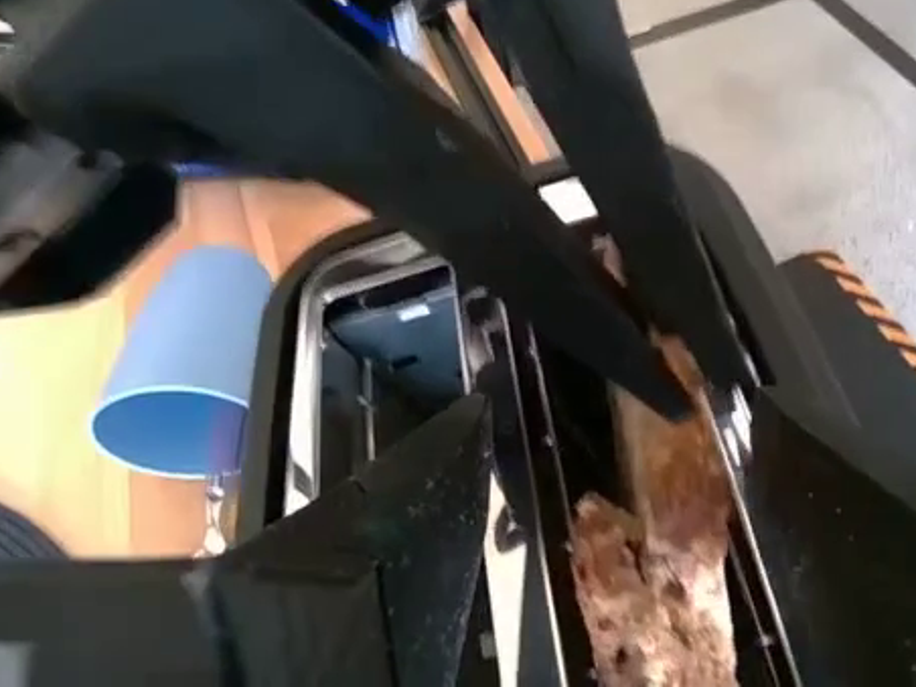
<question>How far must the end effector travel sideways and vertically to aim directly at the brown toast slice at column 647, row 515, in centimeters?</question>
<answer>0.6 cm to the right, 1.4 cm down</answer>
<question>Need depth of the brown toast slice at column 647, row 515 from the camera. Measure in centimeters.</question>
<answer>about 11.1 cm</answer>
